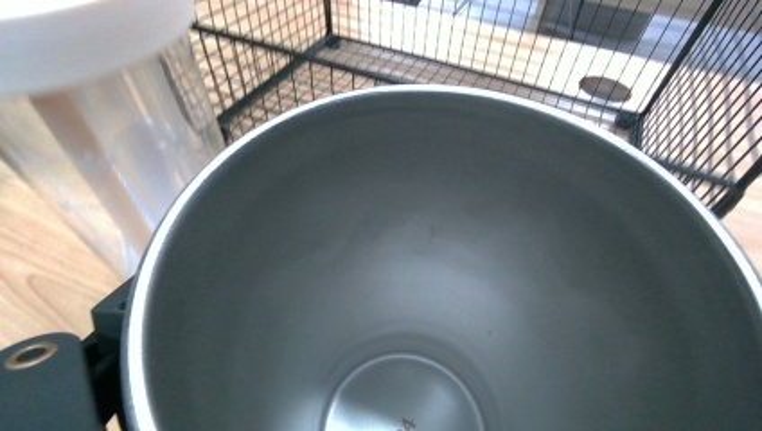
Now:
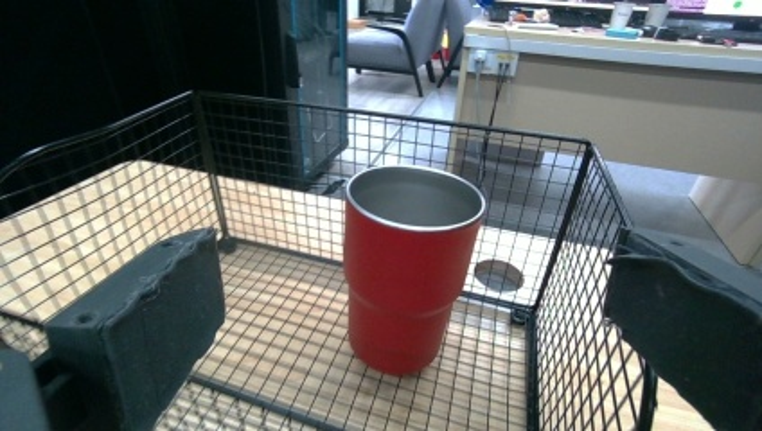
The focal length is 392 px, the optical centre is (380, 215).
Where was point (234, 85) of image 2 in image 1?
out of view
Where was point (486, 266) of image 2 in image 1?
[593, 83]
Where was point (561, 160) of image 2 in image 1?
[667, 34]
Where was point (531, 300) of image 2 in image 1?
[639, 108]
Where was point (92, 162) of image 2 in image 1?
out of view
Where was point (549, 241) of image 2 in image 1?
[665, 66]
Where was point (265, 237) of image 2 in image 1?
[367, 39]
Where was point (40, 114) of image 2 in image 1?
out of view
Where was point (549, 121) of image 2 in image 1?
out of view
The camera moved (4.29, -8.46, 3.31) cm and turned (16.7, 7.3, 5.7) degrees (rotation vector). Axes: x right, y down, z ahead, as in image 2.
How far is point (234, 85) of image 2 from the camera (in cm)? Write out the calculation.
Match in image 1: out of view, so can't triangulate
Depth ≈ 139.0 cm
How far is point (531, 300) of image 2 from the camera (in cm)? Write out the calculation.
Match in image 1: (639, 108)
Lens distortion: small
With the camera's turn undone = (639, 108) rotated by (-16.7, -7.3, -5.7) degrees = (559, 208)
Disparity in y = 208 - 300 = -92 px
Pixels from centre = 208 - 215 = -7 px
Depth = (focal length × move down - pixels from centre × move ahead) / disparity = (392 × (-8.46) - (-7) × 3.31) / (-92) = (-3316.32 - (-23.17)) / (-92) = -3293.15 / (-92) = 35.8 cm
